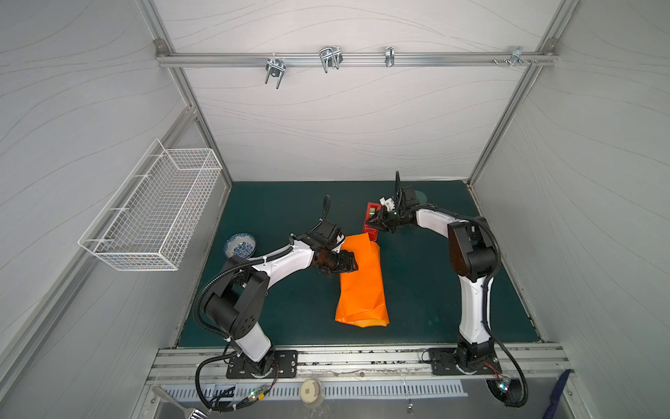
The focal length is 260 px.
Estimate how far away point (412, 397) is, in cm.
70.6
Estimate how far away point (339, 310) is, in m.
0.808
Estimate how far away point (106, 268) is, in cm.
57.7
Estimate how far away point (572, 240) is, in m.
0.739
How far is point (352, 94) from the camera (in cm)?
94.0
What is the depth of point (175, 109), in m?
0.883
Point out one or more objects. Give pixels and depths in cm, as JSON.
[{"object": "aluminium crossbar rail", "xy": [330, 57], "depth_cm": 79.5}, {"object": "metal bracket clamp", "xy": [515, 54], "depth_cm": 78.7}, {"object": "white wire basket", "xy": [146, 224], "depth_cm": 69.0}, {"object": "small metal hook clamp", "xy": [389, 61], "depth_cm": 80.4}, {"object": "blue handled tool", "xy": [549, 413], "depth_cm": 68.3}, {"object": "blue white ceramic spoon", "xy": [238, 244], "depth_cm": 99.5}]
